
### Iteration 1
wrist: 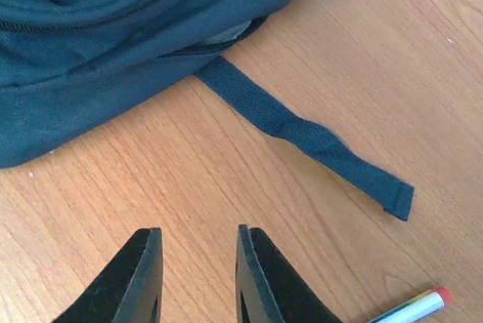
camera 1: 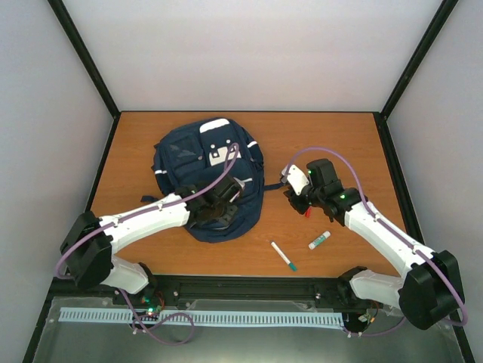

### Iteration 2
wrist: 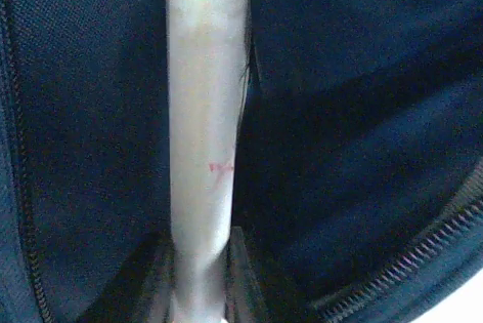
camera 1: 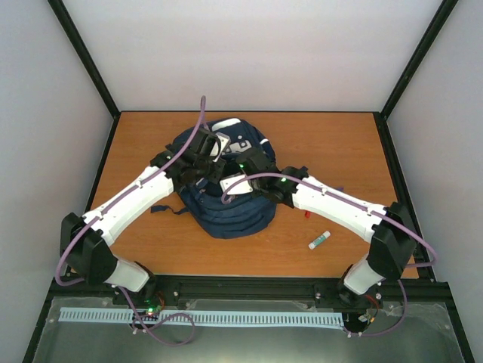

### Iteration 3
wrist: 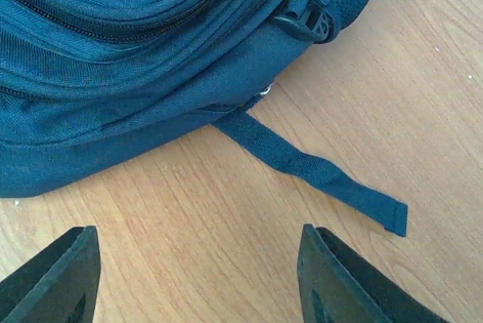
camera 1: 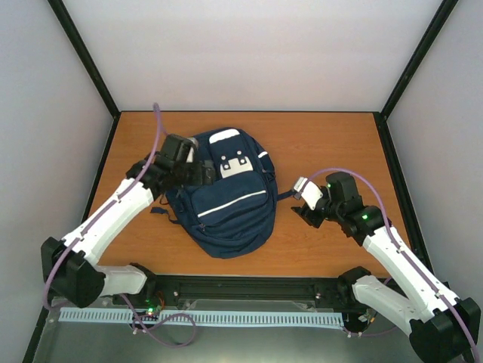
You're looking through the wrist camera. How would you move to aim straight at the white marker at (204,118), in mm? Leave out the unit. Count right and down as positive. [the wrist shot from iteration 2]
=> (1, -37)
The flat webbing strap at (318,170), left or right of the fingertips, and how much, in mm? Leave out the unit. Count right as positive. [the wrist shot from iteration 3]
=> 81
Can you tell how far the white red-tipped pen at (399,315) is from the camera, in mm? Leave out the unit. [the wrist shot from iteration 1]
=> 222
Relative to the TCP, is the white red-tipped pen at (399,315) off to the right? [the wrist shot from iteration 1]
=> Yes.
